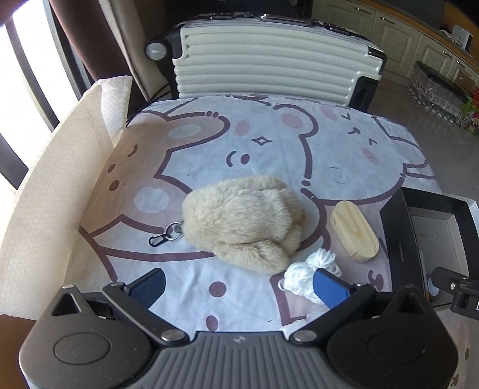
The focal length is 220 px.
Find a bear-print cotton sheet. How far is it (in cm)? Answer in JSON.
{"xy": [331, 153], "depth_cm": 38.0}
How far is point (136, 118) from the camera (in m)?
0.456
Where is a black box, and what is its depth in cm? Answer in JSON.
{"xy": [430, 230], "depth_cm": 29.8}
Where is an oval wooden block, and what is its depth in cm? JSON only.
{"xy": [356, 235], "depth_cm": 27.5}
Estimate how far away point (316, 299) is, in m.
0.238
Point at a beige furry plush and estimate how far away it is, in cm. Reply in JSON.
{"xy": [245, 220], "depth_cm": 23.8}
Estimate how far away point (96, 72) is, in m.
0.334
